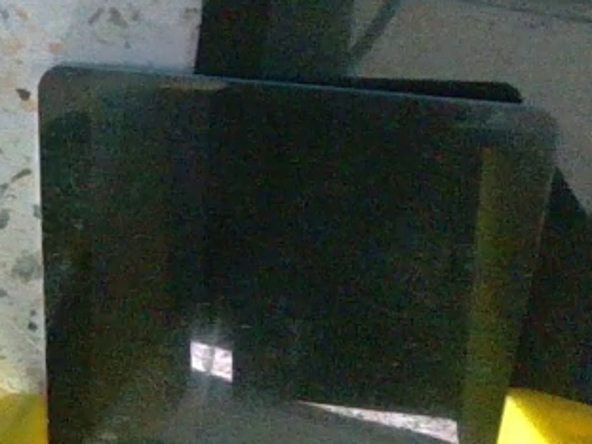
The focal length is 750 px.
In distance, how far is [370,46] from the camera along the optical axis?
78 millimetres

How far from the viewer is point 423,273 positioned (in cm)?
8.2

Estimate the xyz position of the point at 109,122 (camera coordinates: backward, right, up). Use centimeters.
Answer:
(-7.6, -1.9, 1.0)

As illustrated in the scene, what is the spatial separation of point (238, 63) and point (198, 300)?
26 millimetres

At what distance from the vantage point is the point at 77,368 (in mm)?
88

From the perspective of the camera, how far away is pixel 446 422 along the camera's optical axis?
0.294 feet

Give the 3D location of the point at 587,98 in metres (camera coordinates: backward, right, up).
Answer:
(-0.082, 0.031, 0.014)

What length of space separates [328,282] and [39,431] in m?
0.039

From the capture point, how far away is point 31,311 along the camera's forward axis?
8.8cm

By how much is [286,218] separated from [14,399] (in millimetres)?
39

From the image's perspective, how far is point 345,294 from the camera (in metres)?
0.083

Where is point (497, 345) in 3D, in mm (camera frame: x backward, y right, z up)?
(-86, 22, -14)

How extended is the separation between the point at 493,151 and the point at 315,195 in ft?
0.062

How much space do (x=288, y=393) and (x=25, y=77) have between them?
0.151ft

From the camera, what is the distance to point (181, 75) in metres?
0.077

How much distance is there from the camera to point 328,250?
81 millimetres

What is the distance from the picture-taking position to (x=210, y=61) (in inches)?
3.03

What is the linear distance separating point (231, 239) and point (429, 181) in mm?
22
